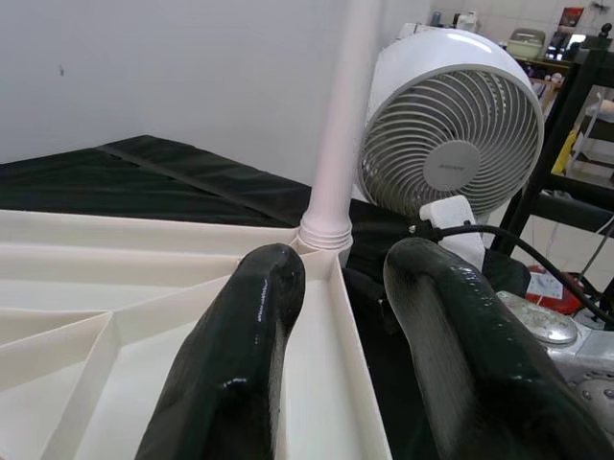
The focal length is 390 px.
### The point at (403,271) and the point at (149,146): which is further from the camera? Use a full sentence.
Comparing the point at (403,271) with the point at (149,146), the object at greater depth is the point at (149,146).

### Guess how far the point at (495,111) is from the lens. Roughly is fine. Use a full sentence.
From where the picture was taken, the point at (495,111) is about 49 cm away.

### What's the distance to the point at (466,139) from the camera position? Roughly is fine. Use a full sentence.
From the viewpoint of this photo, the point at (466,139) is 51 cm away.

### Give the depth of the point at (513,82) relative to the camera. Roughly is fine. Use a full sentence.
In camera coordinates, the point at (513,82) has a depth of 48 cm.

### what is distance of the point at (348,91) to the camera
Roughly is fine. Use a full sentence.
The point at (348,91) has a depth from the camera of 33 cm.

### Guess how far the point at (271,273) is from the lens. Roughly is fine. Use a full sentence.
By my estimate, the point at (271,273) is 8 cm from the camera.

### What is the true 3D distance from the point at (513,82) to the point at (271,273)? Roughly is fine. Use a full sentence.
The distance from the point at (513,82) to the point at (271,273) is 51 cm.

